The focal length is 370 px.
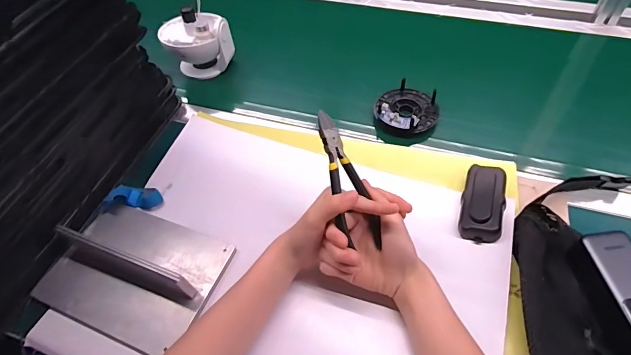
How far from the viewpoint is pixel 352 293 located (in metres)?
0.44

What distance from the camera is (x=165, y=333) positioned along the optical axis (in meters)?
0.42

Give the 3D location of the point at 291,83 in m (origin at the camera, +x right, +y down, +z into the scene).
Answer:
(-0.055, -0.221, 0.853)

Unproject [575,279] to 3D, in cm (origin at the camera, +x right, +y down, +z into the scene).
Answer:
(29.5, 11.6, 40.9)

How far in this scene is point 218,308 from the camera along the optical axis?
1.274 ft

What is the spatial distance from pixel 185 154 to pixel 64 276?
215mm

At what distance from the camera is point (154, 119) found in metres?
0.59

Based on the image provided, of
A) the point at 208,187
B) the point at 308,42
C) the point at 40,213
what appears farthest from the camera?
the point at 308,42

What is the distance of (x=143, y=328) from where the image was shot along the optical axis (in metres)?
0.42

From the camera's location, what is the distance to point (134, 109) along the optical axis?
1.797ft

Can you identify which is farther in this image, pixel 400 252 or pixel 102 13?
pixel 102 13

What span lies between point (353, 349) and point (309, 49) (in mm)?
645

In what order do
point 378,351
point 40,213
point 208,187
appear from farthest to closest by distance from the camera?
point 208,187 → point 40,213 → point 378,351

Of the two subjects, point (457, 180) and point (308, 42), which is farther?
point (308, 42)

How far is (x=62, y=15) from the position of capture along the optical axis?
0.41m

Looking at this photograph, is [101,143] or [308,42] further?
[308,42]

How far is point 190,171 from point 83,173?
13.4 cm

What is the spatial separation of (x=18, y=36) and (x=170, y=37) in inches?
12.27

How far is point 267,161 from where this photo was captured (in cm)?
63.0

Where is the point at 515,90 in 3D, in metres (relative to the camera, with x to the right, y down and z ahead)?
(0.530, -0.229, 0.938)

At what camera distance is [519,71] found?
911 millimetres

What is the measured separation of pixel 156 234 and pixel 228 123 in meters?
0.22

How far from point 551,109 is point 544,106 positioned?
0.02 meters
